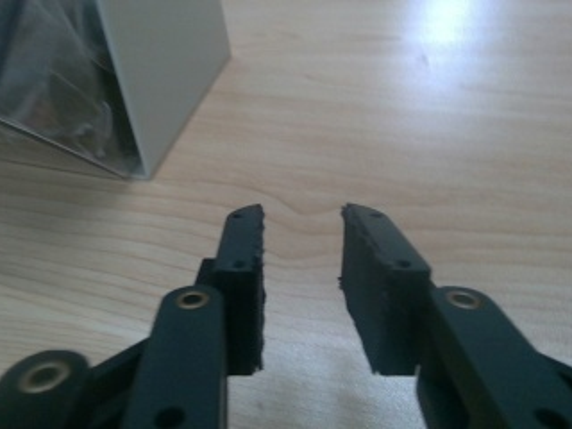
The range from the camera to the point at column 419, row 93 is 22.8 cm.
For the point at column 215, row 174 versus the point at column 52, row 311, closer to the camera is the point at column 52, row 311.
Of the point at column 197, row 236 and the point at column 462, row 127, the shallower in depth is the point at column 197, row 236.
